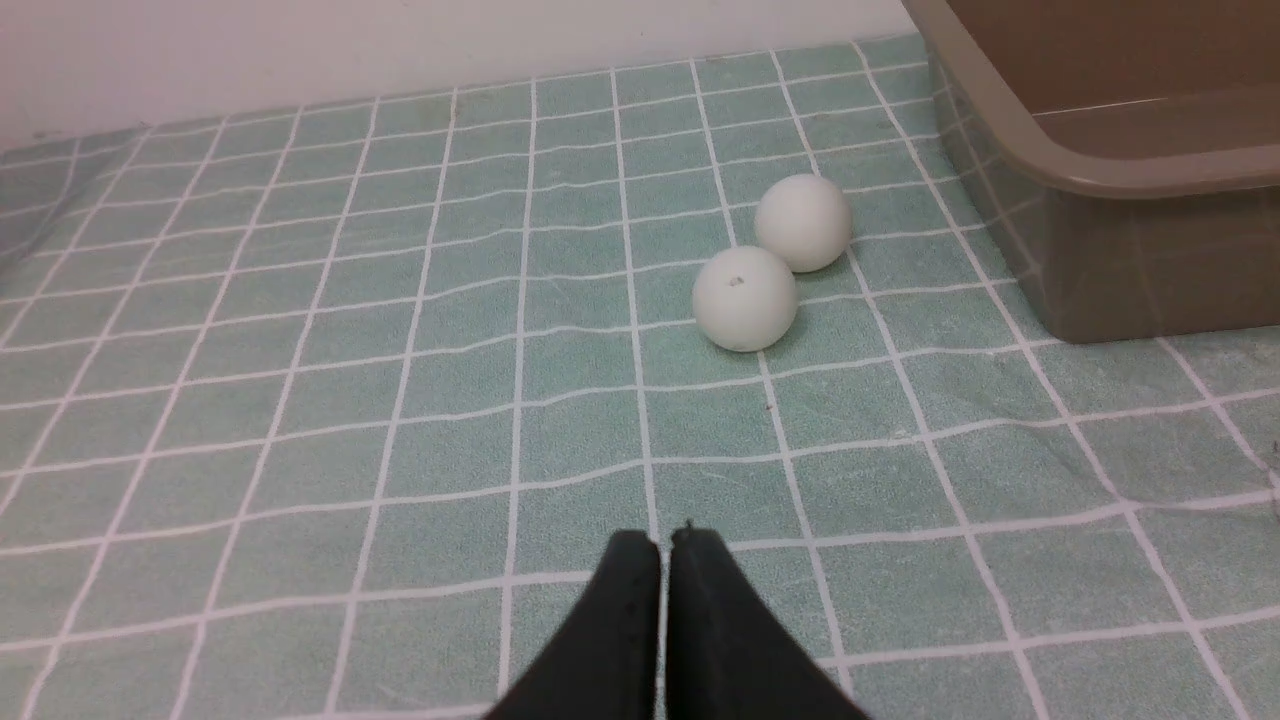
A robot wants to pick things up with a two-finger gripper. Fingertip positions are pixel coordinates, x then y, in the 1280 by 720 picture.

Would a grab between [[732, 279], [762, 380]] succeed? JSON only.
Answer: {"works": true}

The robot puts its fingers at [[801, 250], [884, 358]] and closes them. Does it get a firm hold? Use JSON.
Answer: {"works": false, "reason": "misses"}

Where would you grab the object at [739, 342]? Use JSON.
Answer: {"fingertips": [[640, 353], [843, 291]]}

